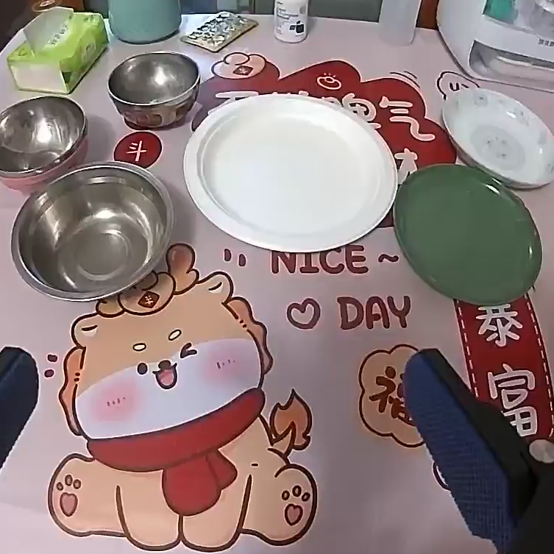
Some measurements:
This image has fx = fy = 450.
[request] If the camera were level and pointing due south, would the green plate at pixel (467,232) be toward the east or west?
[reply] West
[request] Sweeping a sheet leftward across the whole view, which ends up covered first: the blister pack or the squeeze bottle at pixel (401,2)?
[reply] The squeeze bottle
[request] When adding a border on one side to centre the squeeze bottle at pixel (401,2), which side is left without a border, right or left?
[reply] Left
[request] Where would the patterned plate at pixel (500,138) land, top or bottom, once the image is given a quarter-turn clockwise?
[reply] Bottom
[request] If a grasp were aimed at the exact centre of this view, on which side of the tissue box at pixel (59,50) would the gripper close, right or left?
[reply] Right
